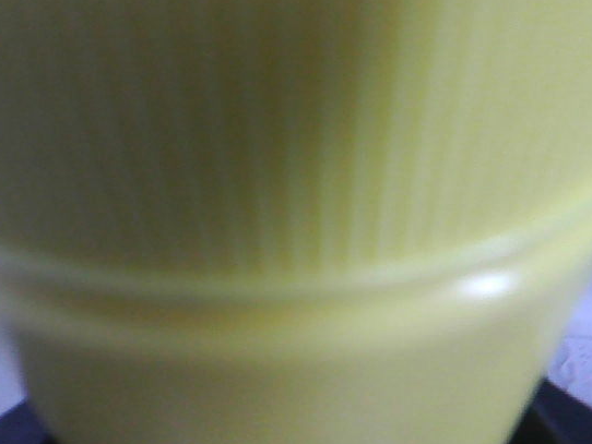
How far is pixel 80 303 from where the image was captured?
104 millimetres

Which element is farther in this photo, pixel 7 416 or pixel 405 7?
pixel 7 416

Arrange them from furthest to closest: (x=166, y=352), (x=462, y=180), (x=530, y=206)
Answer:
(x=530, y=206) > (x=462, y=180) > (x=166, y=352)

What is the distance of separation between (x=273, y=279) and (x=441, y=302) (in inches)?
1.77

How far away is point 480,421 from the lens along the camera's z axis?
75 mm

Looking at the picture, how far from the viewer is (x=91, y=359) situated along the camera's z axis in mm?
99

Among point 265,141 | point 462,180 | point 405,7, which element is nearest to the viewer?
point 405,7

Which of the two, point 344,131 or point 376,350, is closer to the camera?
point 344,131

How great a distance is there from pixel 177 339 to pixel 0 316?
4.1 centimetres

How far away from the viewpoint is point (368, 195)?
102mm

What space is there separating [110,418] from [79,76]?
0.168ft

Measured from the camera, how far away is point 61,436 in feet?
0.22

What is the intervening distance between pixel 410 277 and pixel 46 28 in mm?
98

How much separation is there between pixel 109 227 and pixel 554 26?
0.252ft

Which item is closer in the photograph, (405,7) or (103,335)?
(405,7)

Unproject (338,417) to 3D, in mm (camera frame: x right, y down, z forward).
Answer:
(7, 33, 93)

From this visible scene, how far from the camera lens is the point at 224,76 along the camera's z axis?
6.3 cm

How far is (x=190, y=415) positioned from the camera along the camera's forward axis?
91mm

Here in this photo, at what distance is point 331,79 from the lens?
0.208 ft

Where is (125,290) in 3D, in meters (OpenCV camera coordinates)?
(-0.033, 0.013, 0.104)

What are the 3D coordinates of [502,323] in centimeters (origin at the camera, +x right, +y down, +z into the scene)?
(3.3, 1.6, 8.9)

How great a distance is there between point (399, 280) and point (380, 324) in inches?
0.61

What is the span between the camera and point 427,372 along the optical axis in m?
0.11
